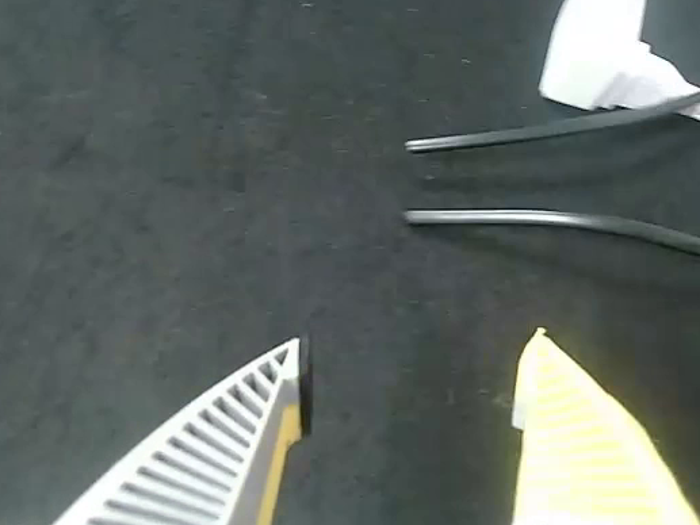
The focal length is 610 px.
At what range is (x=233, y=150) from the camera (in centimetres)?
22.4

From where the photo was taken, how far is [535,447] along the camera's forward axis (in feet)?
0.314

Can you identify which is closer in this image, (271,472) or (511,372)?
(271,472)

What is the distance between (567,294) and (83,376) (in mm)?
154

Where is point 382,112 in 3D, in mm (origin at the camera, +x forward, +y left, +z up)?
(228, -12, 56)

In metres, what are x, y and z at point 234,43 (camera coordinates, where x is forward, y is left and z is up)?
(0.245, 0.046, 0.088)

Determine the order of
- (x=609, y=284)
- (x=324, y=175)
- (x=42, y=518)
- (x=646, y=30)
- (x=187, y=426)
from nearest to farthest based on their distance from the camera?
(x=187, y=426) < (x=42, y=518) < (x=609, y=284) < (x=324, y=175) < (x=646, y=30)

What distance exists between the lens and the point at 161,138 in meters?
0.228

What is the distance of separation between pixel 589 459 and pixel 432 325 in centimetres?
10.4

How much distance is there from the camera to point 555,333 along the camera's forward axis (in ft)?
0.630

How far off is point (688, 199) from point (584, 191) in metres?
0.034

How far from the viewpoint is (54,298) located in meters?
0.204

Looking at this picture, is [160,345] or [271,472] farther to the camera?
[160,345]

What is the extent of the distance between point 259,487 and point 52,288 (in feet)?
0.465

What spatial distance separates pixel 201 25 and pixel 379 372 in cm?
16.1

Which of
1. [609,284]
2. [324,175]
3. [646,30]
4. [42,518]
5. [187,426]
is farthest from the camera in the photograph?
[646,30]

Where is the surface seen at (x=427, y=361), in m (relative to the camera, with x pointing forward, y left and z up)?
(0.190, -0.024, -0.030)

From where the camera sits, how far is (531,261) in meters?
0.202

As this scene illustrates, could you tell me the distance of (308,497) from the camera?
17.6 centimetres

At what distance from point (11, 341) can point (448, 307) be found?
5.55 inches

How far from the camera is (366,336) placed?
19.4cm

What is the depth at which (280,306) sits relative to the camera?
0.652 ft
